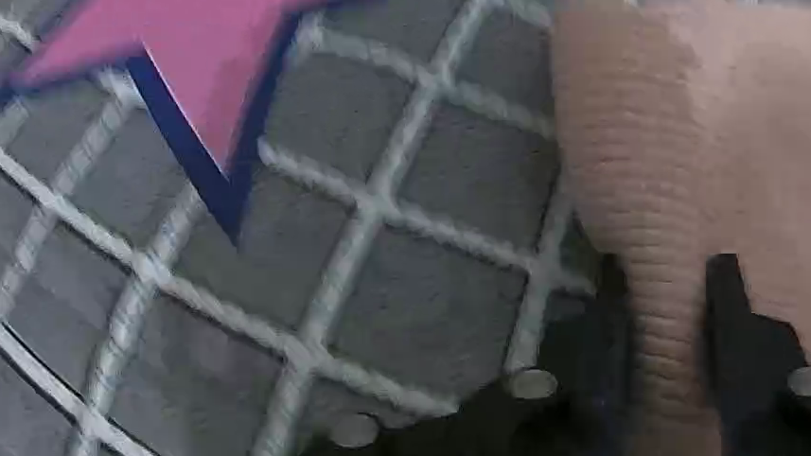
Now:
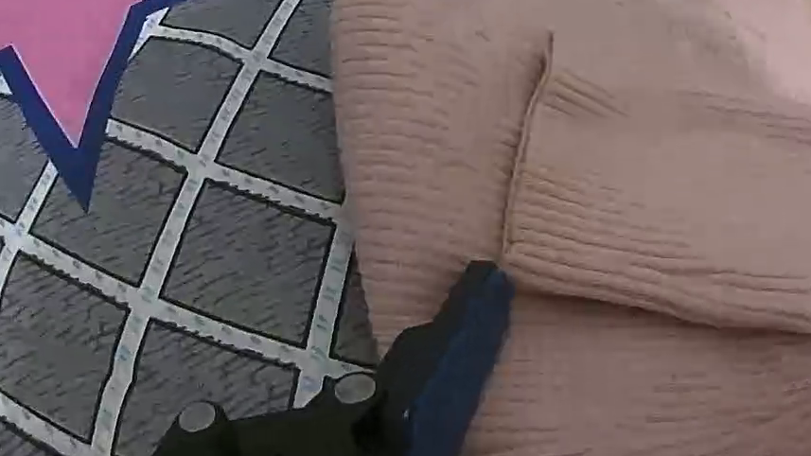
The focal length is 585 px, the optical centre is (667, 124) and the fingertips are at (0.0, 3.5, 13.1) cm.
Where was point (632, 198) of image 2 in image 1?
out of view
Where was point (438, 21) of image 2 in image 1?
[673, 49]
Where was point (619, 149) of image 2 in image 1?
out of view
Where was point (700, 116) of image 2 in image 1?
out of view
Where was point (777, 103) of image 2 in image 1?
out of view
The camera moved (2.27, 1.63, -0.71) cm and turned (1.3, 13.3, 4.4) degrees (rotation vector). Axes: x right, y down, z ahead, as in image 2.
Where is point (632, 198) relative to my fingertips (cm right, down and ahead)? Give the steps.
Match in image 1: out of view, so can't triangulate
Estimated depth ≈ 13.1 cm
Right of the camera = (x - centre x) * depth / focal length = (632 - 667) * 13.1 / 585 = -0.8 cm
Down from the camera = (y - centre y) * depth / focal length = (198 - 124) * 13.1 / 585 = 1.7 cm
Offset = (right, down, depth) - fingertips = (-0.8, 1.7, 13.1) - (0.0, 3.5, 13.1) = (-0.8, -1.8, 0.0) cm
Between the fingers? maybe
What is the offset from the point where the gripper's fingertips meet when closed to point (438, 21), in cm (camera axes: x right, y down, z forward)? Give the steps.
Match in image 1: (673, 49)
Lens distortion: too large to triangulate
Estimated depth ≈ 13.6 cm
Right of the camera ≈ -5.7 cm
Down from the camera ≈ -2.6 cm
Offset = (right, down, depth) - fingertips = (-5.7, -2.6, 13.6) - (0.0, 3.5, 13.1) = (-5.7, -6.1, 0.5) cm
Between the fingers? no
